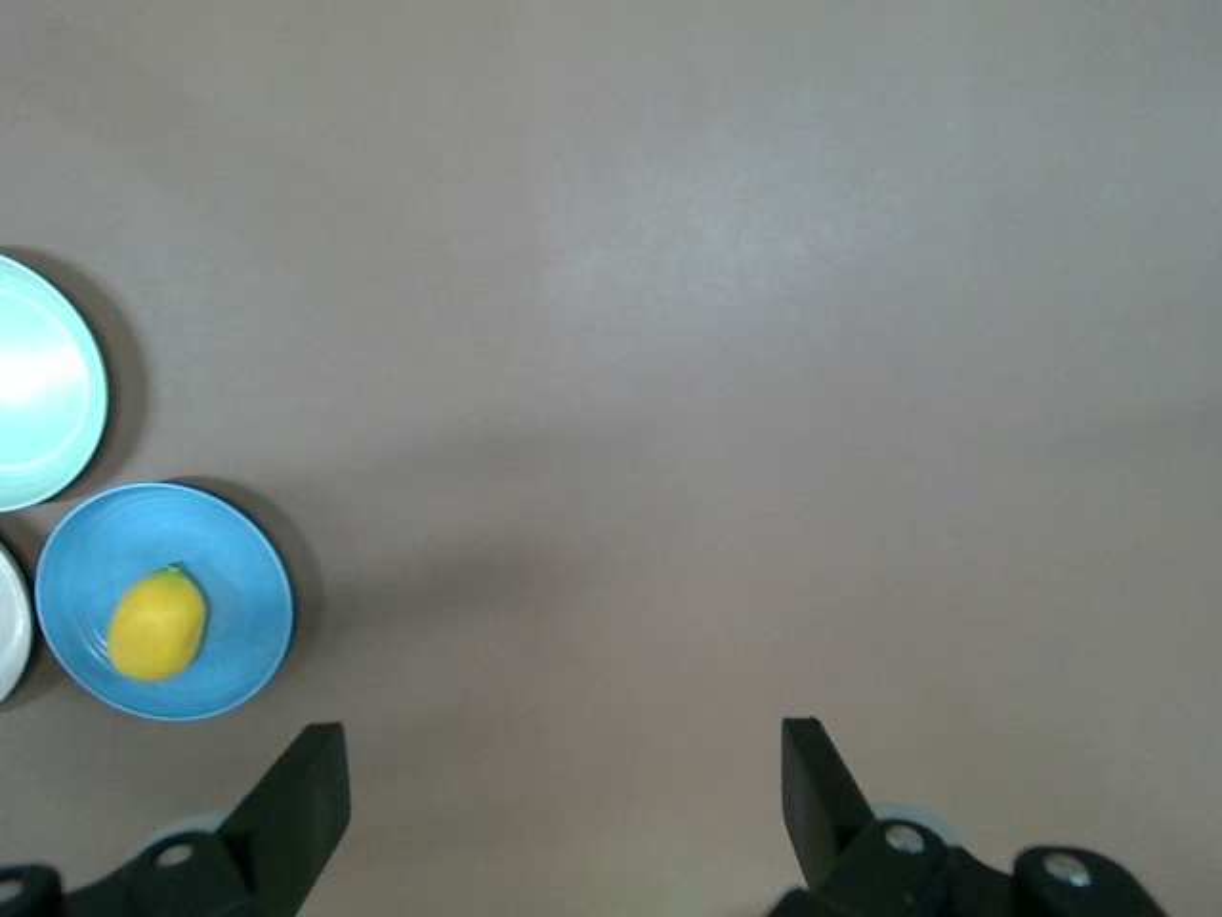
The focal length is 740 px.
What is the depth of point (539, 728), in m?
0.627
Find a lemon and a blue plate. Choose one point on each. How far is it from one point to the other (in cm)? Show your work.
Lemon: at (155, 631), depth ≈ 53.8 cm
Blue plate: at (138, 530), depth ≈ 58.1 cm
Offset across the image ≈ 8.1 cm
Depth offset = 58.1 - 53.8 = 4.3 cm
Total distance = √(offset across the image² + depth offset²) = √(8.1² + 4.3²) = 9.2 cm
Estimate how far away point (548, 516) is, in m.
0.595
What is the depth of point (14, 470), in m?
0.568
